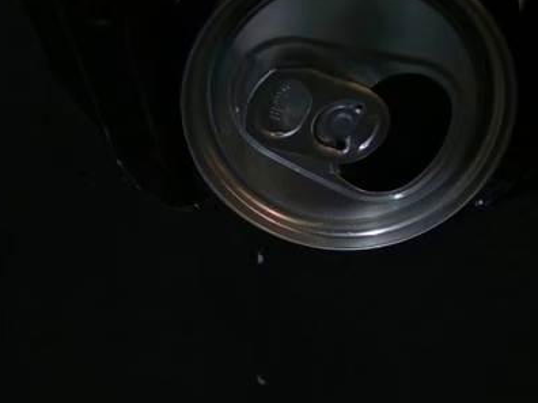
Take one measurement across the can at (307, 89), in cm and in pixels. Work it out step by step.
Real size ≈ 4.9 cm
Edge pixels: (182, 89), (515, 89)
Size in the image = 515 - 182 = 333 px
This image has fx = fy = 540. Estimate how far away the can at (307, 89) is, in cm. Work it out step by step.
Distance = focal length * real size / size in the image = 540 * 4.9 / 333 = 7.9 cm
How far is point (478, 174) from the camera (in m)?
0.088
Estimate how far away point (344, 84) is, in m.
0.080
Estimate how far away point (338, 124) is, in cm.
8.5
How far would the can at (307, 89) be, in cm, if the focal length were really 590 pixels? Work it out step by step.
Distance = focal length * real size / size in the image = 590 * 4.9 / 333 = 8.7 cm
